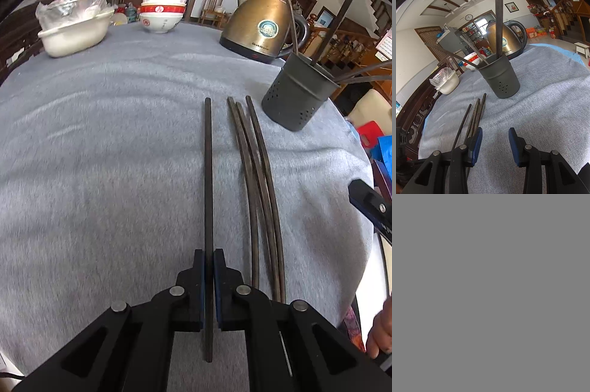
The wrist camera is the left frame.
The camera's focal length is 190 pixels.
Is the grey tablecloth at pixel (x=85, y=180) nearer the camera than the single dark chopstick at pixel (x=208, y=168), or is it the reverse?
the grey tablecloth

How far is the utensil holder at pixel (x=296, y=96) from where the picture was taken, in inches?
~7.1 in

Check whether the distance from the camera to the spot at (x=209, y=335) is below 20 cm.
yes

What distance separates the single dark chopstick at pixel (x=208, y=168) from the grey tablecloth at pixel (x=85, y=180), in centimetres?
~10.7 cm

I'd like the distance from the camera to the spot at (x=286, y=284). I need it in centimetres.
~13.0 cm

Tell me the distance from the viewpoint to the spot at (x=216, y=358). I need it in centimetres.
~9.3 cm

